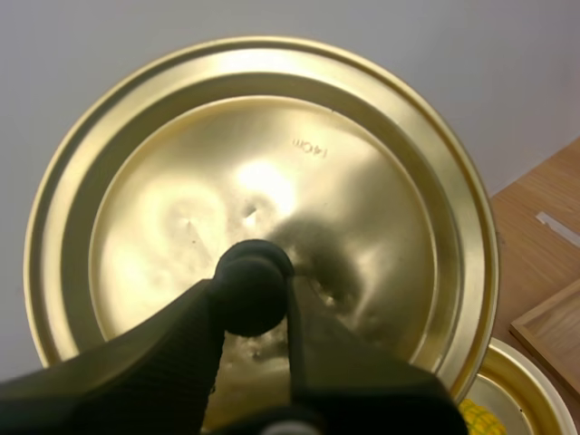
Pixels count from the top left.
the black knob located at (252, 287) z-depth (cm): 11.6
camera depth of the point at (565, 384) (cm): 32.5
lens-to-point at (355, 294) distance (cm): 14.7
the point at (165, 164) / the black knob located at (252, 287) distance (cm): 6.9
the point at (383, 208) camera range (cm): 14.8
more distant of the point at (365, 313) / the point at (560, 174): point at (560, 174)
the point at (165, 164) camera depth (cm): 14.7
